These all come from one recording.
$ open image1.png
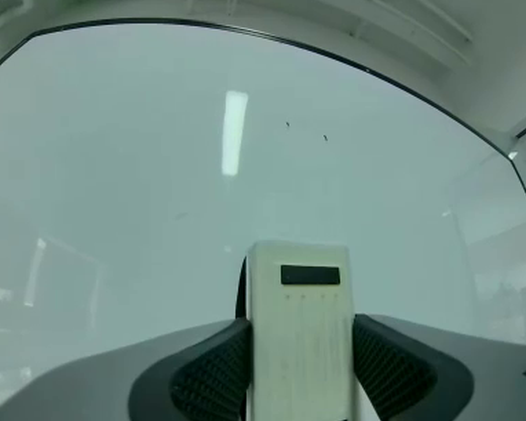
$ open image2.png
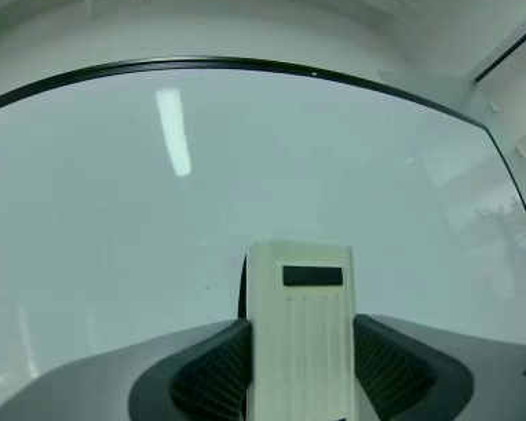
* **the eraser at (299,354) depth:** 8.4 centimetres
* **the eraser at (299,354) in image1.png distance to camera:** 8.1 centimetres
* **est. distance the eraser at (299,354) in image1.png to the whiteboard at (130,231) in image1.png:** 12.7 centimetres
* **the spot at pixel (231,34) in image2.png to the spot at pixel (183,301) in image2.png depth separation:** 75.0 centimetres
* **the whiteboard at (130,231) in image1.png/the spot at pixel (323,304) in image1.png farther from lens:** the whiteboard at (130,231) in image1.png
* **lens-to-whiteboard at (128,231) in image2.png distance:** 12.3 centimetres
